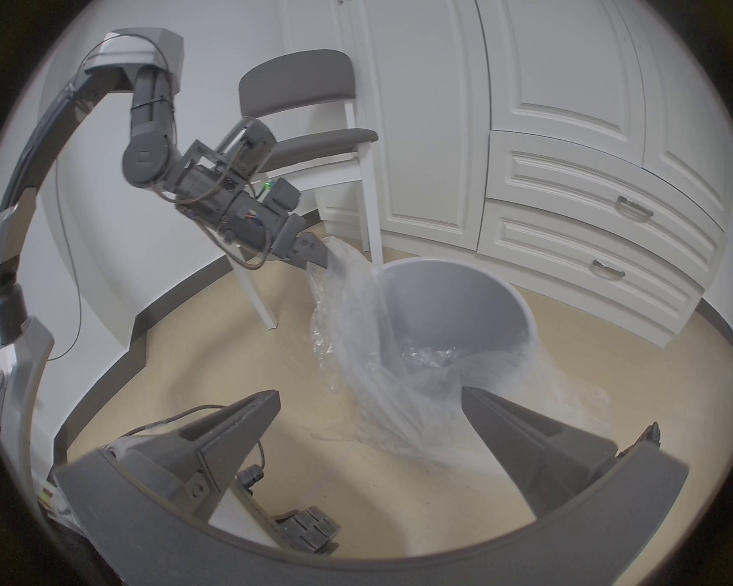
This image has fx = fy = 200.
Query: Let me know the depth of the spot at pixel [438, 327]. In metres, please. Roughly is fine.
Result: 0.35 m
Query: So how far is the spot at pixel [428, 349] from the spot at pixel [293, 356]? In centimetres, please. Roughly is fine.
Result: 33 cm
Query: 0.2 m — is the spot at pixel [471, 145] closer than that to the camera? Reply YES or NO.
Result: NO
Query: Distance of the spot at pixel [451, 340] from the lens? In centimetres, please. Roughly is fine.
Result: 35 cm
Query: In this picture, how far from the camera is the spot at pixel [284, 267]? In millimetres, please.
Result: 850 mm
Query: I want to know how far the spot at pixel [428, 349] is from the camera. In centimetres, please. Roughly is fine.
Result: 39 cm
